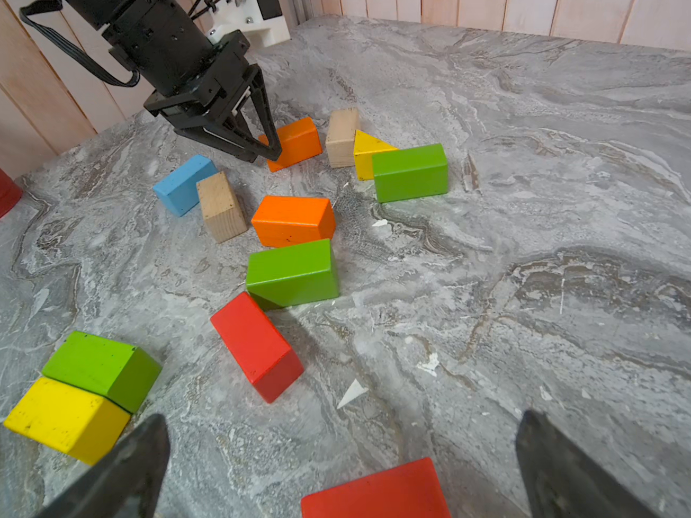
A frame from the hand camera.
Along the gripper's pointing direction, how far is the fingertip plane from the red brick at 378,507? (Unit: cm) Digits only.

2.1

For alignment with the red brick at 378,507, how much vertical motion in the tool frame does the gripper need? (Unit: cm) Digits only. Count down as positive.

7.3

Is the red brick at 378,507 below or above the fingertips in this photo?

below

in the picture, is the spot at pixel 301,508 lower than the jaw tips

yes

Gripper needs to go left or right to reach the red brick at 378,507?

right

